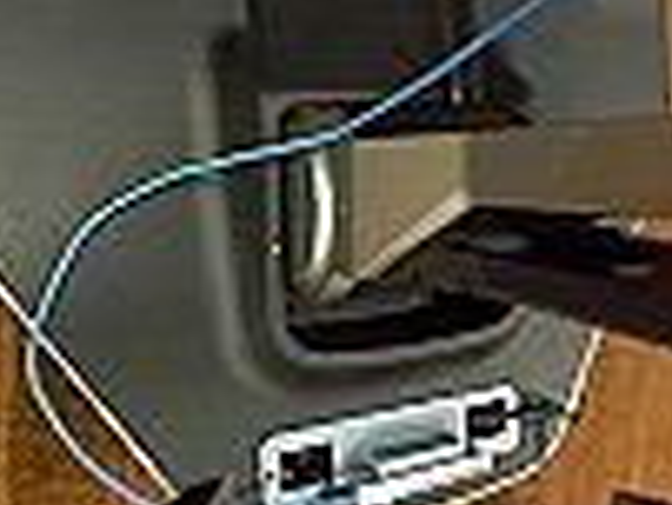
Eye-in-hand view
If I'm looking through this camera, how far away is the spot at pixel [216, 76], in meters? I'd say 0.389 meters.
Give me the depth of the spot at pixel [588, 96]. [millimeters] Roughly 556 millimeters.
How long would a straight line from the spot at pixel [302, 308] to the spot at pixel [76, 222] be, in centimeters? ~19.1 centimeters
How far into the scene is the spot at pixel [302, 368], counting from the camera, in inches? 16.7 inches or so.
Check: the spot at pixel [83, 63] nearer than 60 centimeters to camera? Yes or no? yes
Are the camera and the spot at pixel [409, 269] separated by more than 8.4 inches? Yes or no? yes
